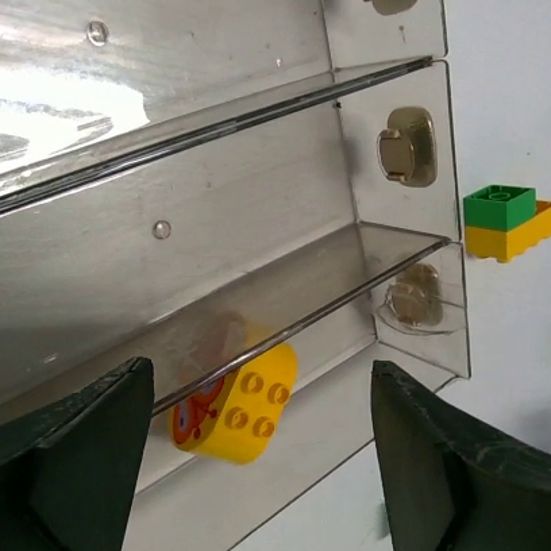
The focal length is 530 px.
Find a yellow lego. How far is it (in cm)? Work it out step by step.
Location: (227, 422)
Edge pixels: (182, 450), (293, 387)
Size in the image = √((293 - 182)² + (450 - 387)²) = 128 px
Actual size ≈ 5.7 cm
Distance from the camera = focal length × actual size / size in the image = 530 × 5.7 / 128 = 23.6 cm
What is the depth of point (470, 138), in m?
0.336
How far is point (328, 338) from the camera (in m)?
0.305
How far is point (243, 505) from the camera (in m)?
0.243
